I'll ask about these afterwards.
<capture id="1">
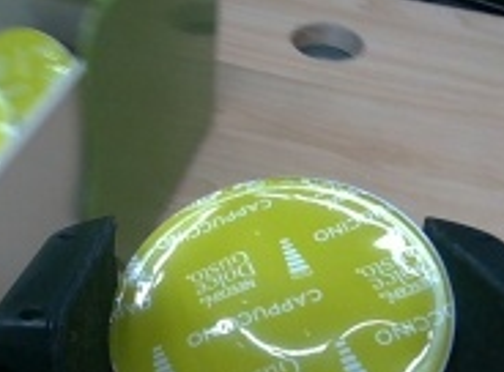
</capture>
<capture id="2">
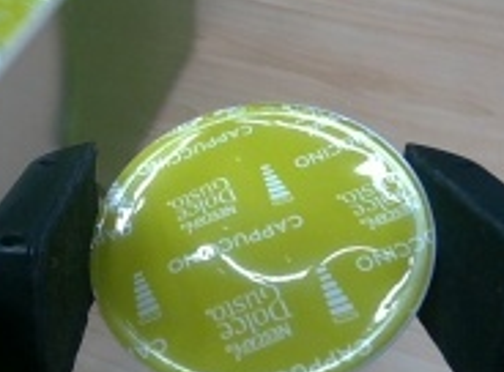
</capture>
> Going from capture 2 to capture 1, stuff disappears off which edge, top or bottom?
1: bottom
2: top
1
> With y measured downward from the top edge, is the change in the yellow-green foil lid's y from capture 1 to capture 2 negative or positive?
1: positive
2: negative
2
